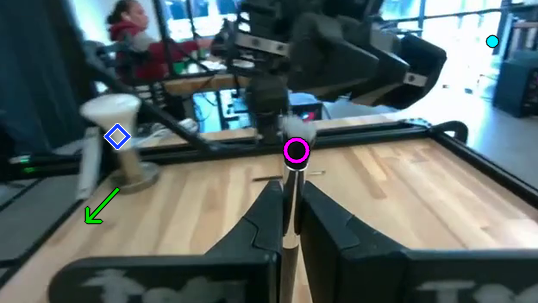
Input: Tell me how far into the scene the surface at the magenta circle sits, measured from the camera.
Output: 8.1 cm.
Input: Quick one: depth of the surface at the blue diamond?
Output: 52.1 cm.
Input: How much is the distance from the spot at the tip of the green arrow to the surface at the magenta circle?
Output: 51.4 cm.
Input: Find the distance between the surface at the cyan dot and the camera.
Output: 374.7 cm.
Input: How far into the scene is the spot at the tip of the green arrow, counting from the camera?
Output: 47.0 cm.
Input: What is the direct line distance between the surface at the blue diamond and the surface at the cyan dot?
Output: 483.9 cm.
